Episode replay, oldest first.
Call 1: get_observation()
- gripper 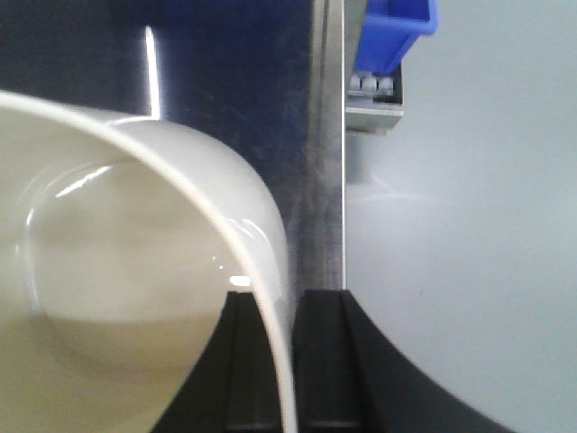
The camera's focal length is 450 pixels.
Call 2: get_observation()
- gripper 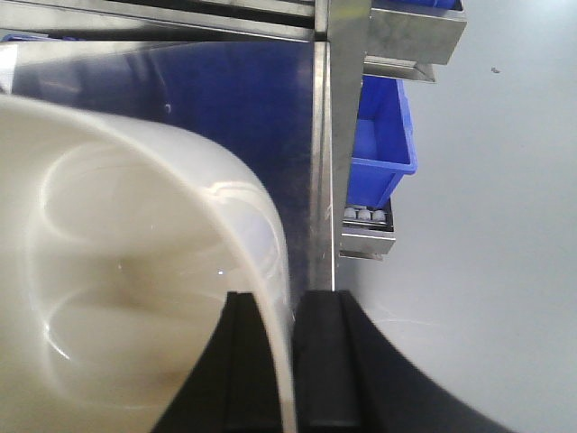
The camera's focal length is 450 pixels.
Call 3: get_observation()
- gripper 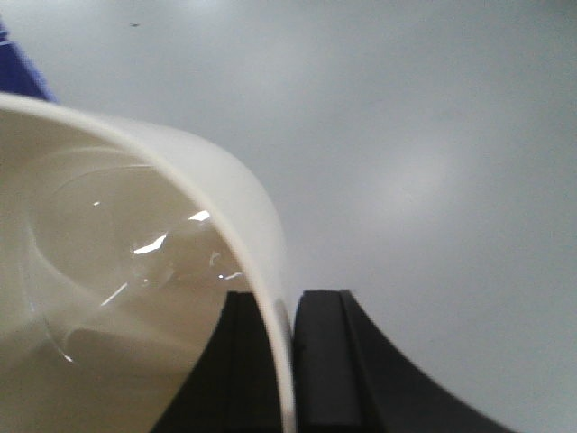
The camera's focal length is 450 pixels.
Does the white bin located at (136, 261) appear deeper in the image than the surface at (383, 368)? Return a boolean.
True

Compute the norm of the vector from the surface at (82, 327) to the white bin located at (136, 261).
Approx. 2.9 centimeters

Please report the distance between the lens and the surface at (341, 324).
Approx. 9.5 centimeters

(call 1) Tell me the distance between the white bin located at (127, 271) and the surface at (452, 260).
Approx. 99.2 centimeters

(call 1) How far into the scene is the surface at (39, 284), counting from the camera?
Approx. 17.1 centimeters

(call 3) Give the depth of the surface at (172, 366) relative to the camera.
Approx. 16.0 centimeters

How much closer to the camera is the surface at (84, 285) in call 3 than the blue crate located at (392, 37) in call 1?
66.2 centimeters

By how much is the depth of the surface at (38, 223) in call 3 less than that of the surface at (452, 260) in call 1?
89.8 centimeters

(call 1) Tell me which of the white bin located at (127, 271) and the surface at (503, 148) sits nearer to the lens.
The white bin located at (127, 271)

